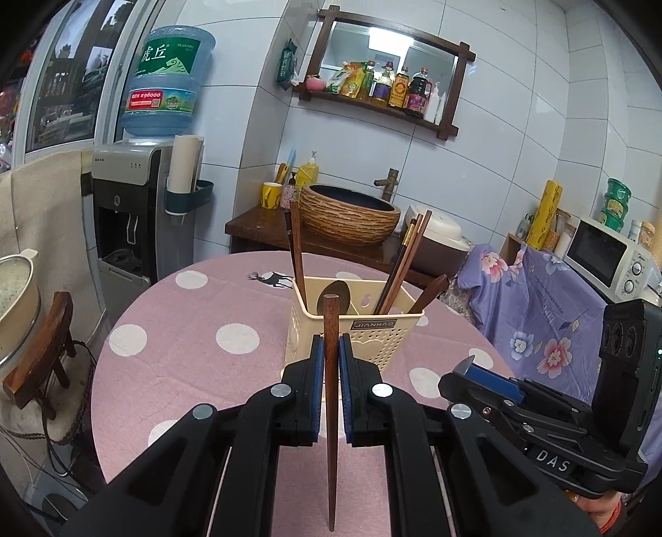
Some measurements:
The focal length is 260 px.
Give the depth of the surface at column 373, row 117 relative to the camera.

98.1 cm

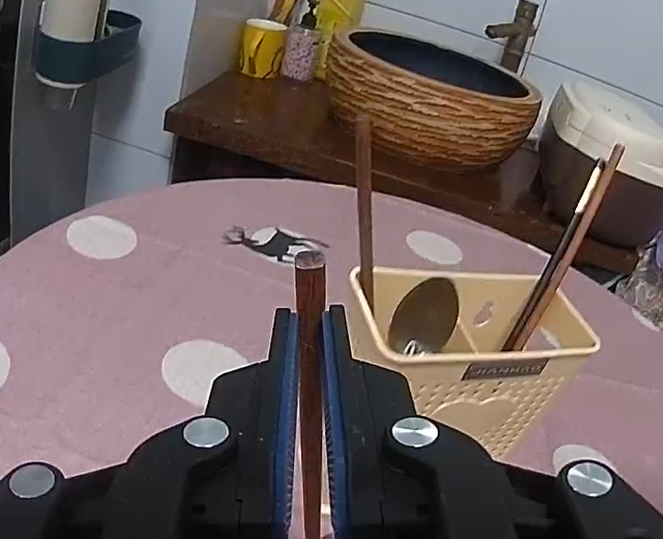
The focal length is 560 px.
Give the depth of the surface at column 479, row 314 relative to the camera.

34.9 cm

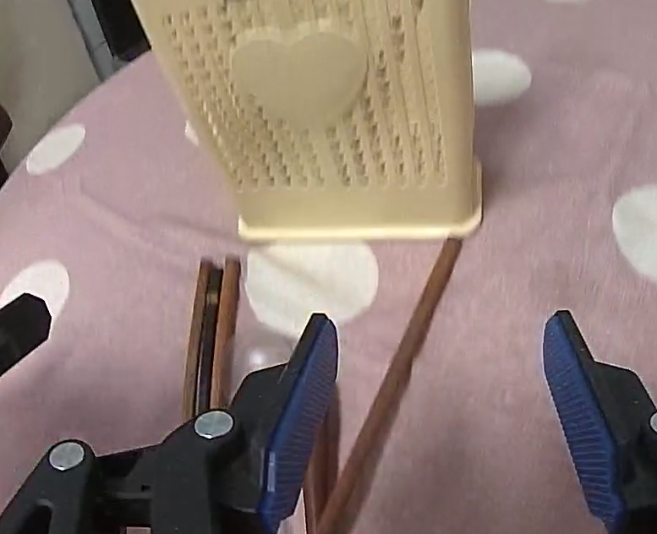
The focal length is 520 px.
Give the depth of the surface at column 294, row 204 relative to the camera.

26.1 cm

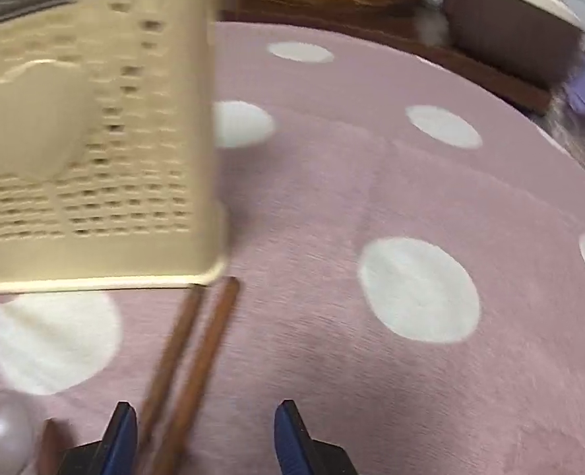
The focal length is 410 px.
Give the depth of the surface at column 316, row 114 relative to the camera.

32.1 cm

